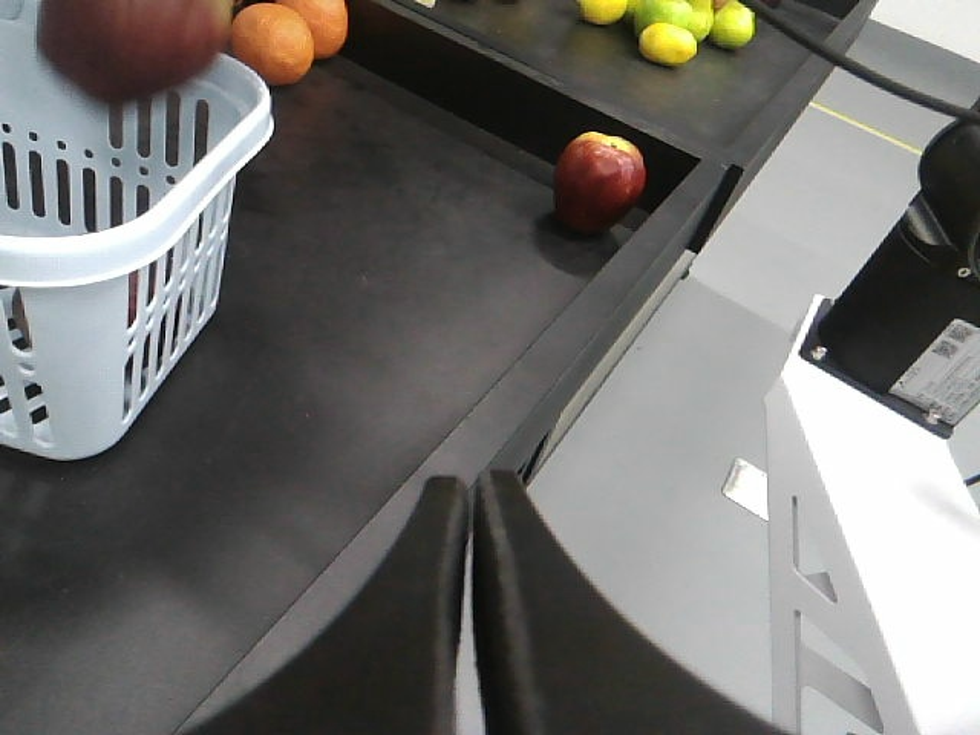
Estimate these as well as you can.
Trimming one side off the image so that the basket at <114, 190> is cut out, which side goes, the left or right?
Left.
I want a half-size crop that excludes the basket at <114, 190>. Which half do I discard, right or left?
Left.
